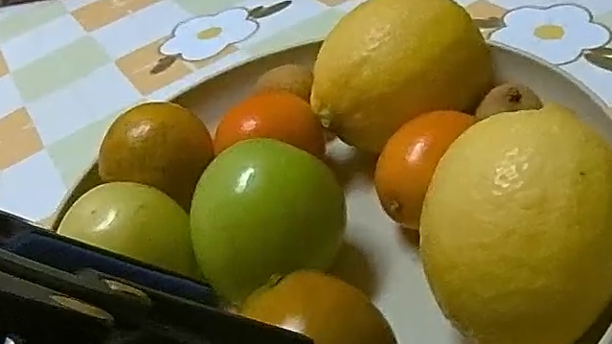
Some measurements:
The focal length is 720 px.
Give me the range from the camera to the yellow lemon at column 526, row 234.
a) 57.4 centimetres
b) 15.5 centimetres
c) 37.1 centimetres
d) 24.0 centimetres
b
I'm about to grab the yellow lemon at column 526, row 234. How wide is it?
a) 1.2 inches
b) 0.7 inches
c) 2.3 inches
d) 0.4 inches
c
